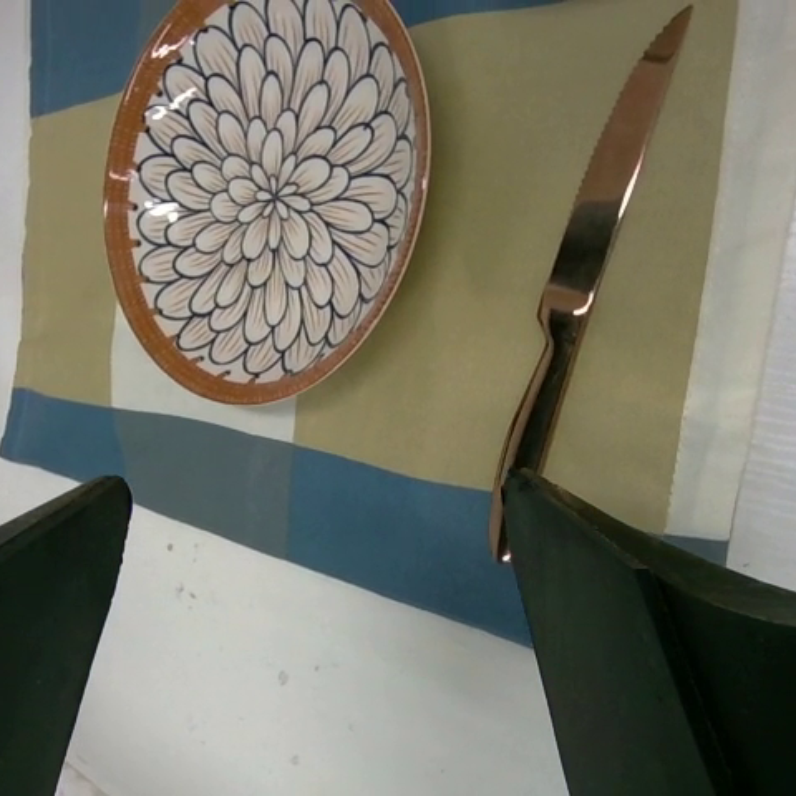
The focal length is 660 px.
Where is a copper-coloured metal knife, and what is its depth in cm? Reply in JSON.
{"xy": [609, 181], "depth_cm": 24.1}
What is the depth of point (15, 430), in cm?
48.2
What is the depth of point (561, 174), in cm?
25.1
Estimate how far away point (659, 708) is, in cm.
7.8
